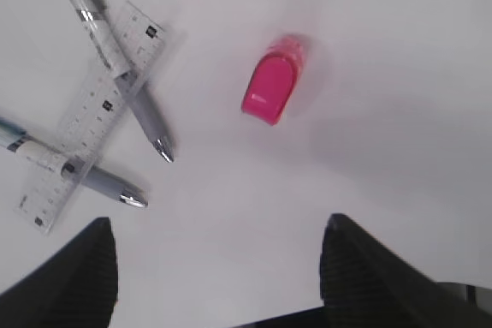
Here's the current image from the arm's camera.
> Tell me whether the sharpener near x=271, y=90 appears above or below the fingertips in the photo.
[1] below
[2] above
[2]
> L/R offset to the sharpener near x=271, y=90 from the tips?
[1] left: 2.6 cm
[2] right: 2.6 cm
[2]
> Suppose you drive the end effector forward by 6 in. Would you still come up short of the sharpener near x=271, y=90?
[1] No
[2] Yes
[1]
